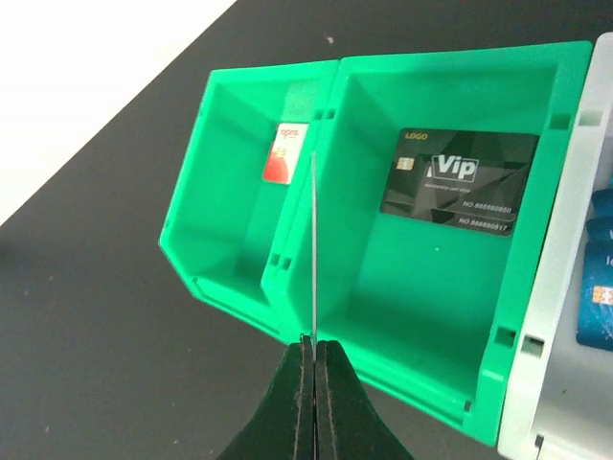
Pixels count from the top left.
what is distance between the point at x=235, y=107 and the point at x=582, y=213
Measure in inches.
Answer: 10 inches
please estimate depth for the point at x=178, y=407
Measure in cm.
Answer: 35 centimetres
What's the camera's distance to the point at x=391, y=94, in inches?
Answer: 9 inches
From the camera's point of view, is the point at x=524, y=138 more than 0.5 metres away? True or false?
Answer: false
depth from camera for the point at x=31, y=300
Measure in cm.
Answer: 59 centimetres
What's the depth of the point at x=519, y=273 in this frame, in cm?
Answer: 15 centimetres
